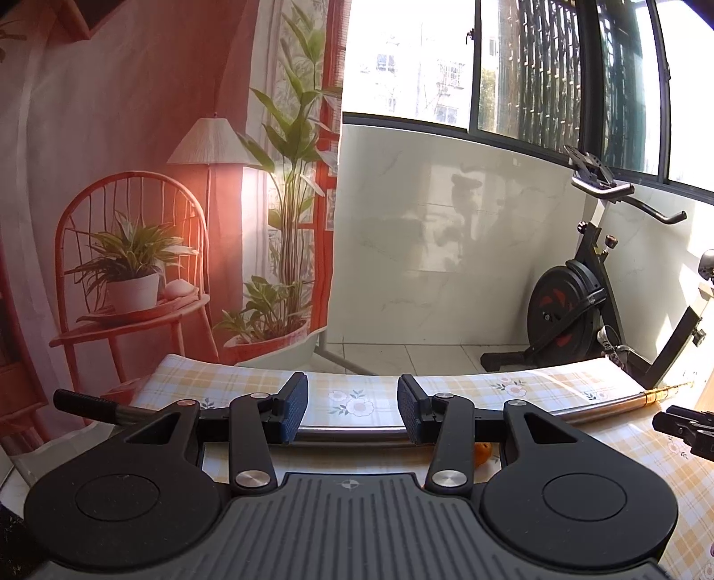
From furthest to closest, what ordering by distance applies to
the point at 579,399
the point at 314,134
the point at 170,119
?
the point at 314,134
the point at 170,119
the point at 579,399

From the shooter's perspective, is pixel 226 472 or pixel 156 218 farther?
pixel 156 218

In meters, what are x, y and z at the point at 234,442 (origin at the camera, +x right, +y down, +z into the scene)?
(-0.029, 0.035, 0.074)

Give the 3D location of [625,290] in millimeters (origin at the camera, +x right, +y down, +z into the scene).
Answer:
(1212, -54, 1106)

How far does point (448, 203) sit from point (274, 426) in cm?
144.1

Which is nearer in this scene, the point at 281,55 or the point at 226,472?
the point at 226,472

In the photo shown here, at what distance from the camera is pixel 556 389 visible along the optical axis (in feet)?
1.649

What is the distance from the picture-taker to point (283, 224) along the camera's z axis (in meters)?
1.003

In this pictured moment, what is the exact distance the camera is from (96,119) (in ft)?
1.566

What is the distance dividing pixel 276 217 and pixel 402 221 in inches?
24.44

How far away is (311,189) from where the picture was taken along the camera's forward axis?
3.431 feet

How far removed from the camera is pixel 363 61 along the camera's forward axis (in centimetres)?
122.1

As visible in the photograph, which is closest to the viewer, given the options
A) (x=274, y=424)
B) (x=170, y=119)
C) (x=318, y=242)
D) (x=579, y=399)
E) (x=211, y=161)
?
(x=274, y=424)

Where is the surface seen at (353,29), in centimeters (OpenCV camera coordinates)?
(1.0, -123.6, 113.8)

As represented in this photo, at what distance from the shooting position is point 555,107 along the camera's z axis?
4.564 ft

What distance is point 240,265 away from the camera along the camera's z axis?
929mm

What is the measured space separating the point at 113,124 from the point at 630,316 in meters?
1.870

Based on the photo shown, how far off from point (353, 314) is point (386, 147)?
746 millimetres

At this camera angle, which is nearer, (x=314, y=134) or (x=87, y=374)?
(x=87, y=374)

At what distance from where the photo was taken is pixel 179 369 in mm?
494

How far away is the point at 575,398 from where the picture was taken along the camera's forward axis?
473 millimetres

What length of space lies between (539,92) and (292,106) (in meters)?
1.431

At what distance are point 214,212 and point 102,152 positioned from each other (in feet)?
1.145
